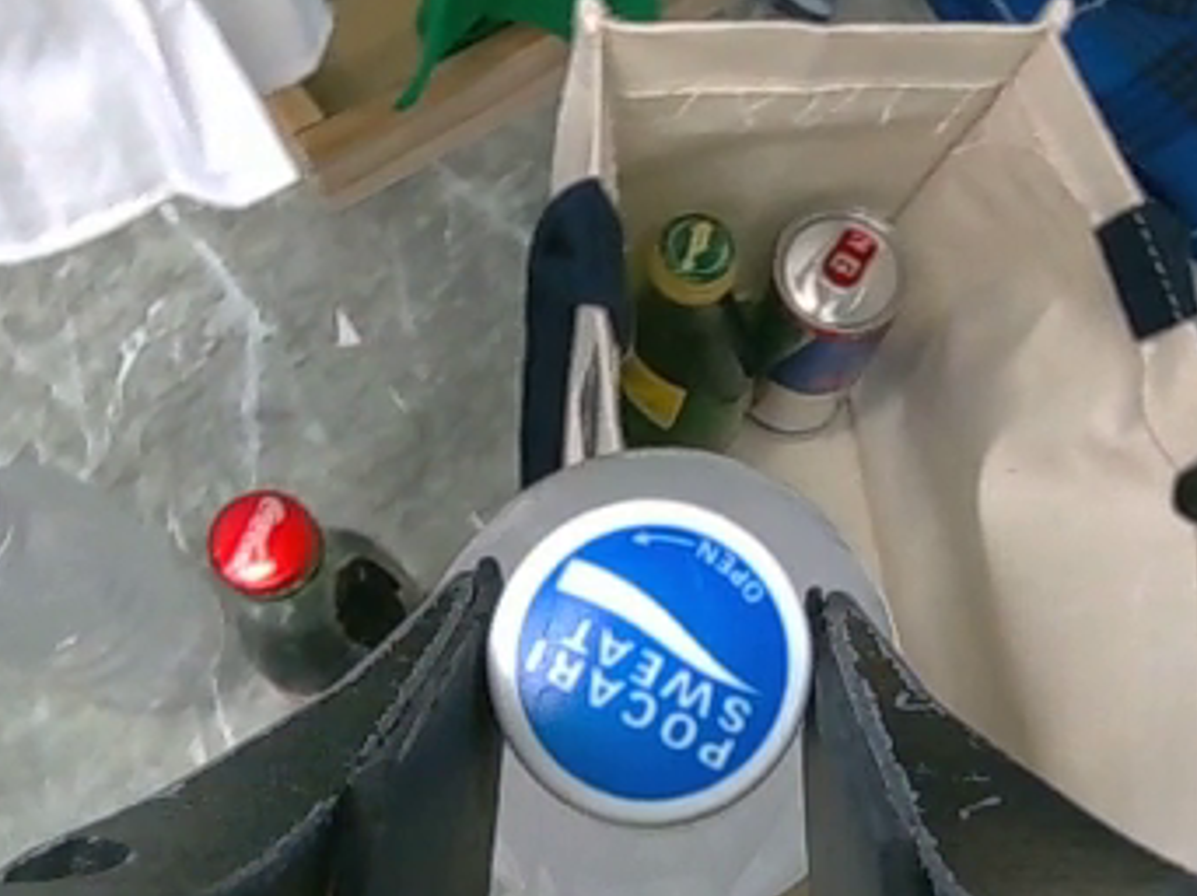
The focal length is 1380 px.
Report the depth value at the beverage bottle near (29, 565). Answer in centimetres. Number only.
40.4
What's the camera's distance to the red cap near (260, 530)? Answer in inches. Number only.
13.6
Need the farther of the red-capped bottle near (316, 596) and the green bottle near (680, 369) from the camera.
green bottle
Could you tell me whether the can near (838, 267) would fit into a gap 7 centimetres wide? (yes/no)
Yes.
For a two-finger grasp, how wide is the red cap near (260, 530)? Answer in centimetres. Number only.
2.8
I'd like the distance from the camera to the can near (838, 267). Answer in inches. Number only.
20.1
